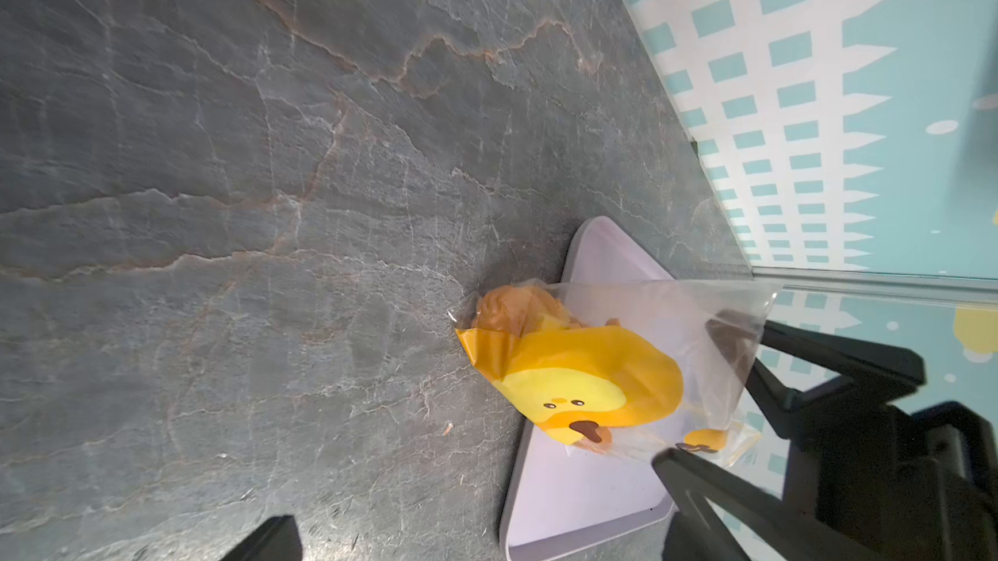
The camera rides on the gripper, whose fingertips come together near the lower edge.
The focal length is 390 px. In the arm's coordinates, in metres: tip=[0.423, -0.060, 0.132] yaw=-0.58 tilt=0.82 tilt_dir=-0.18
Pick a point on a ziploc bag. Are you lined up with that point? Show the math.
Ziploc bag: pixel (620, 364)
Spot straight below the gripper: (299, 406)
Error right in the picture ≈ 0.122 m
Error up in the picture ≈ 0.013 m
Picture right, in the arm's axes = (cos(yaw), sin(yaw)) = (cos(-0.58), sin(-0.58)) = (0.836, -0.548)
Picture up, in the arm's axes = (-sin(yaw), cos(yaw)) = (0.548, 0.836)
Move = error right * picture right + error up * picture up = 0.122 * (0.836, -0.548) + 0.013 * (0.548, 0.836) = (0.109, -0.056) m
Goal = tip + move = (0.423, -0.060) + (0.109, -0.056) = (0.532, -0.116) m
Distance to move = sqrt(0.109^2 + (-0.056)^2) = 0.123 m
Lined up (within 0.02 m)? 0.123 >= 0.02, so no
